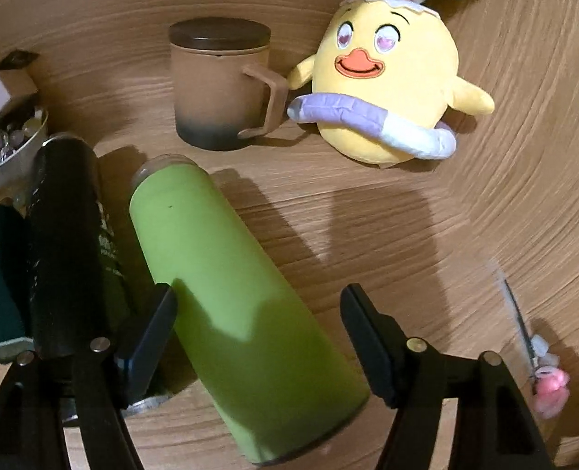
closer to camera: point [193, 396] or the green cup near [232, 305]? green cup near [232, 305]
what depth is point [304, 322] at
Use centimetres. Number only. 12
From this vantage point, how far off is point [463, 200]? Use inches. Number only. 11
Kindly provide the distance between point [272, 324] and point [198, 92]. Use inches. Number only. 8
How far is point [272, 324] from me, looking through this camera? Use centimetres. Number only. 11
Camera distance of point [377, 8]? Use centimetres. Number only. 18
